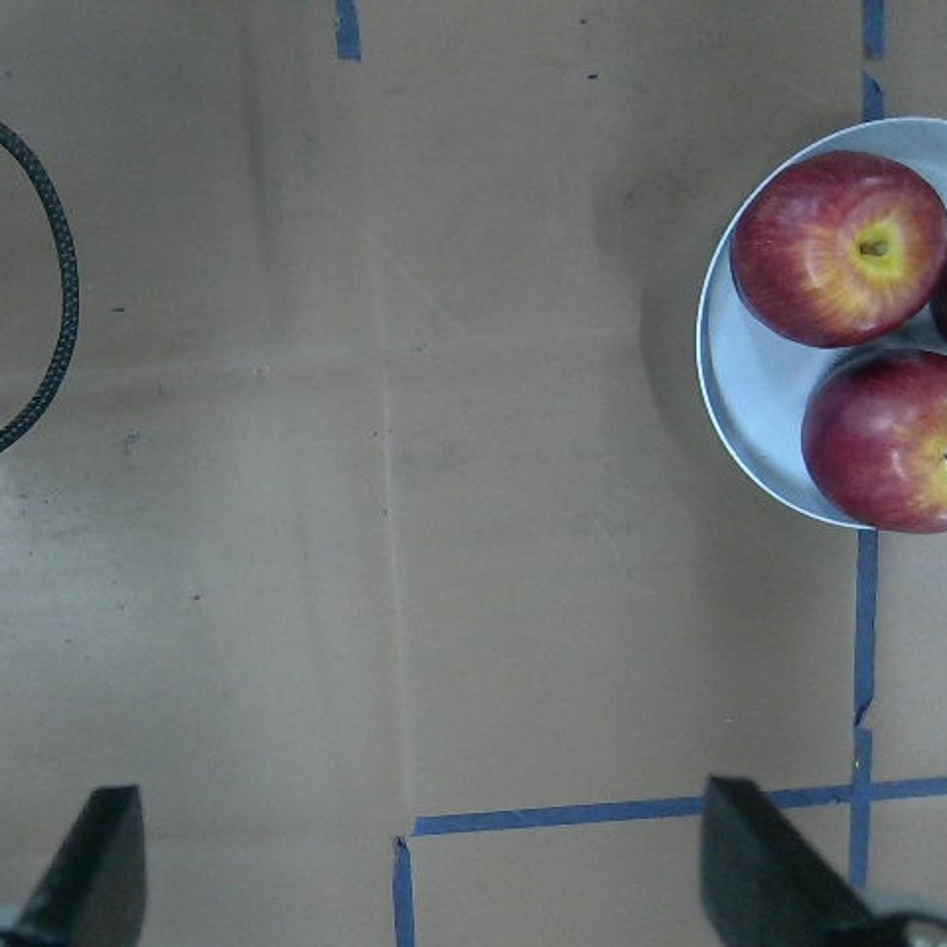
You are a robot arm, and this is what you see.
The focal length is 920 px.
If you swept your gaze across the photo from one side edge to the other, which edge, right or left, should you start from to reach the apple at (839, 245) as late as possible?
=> left
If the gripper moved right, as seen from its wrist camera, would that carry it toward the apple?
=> yes
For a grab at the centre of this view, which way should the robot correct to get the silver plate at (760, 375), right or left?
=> right
